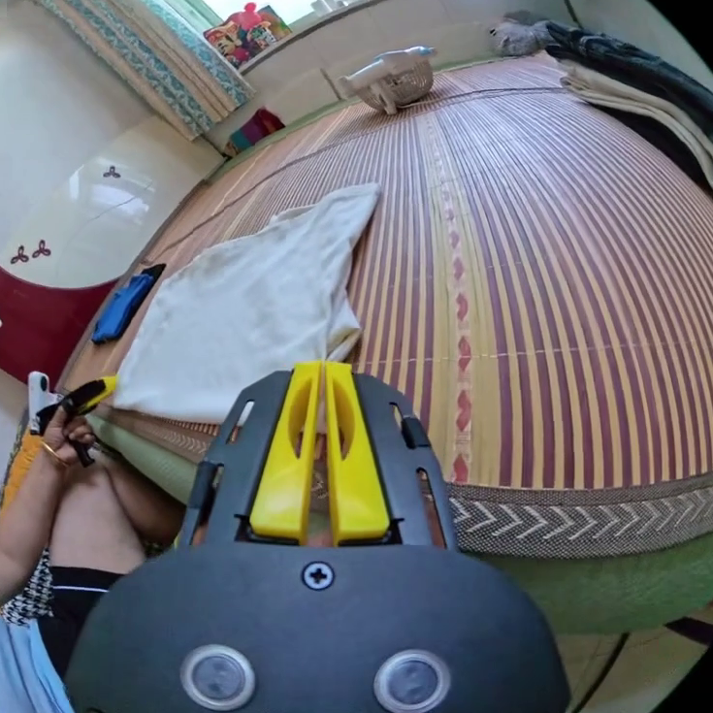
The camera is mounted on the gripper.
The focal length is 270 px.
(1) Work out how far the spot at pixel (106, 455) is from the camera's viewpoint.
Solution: 70.2 centimeters
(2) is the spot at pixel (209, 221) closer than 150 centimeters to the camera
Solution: yep
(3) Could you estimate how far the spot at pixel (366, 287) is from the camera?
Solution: 36.3 centimeters
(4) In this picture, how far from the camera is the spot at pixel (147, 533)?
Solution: 62.7 centimeters
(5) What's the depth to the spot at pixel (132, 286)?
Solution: 106.0 centimeters
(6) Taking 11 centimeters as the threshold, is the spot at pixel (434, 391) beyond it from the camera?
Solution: yep
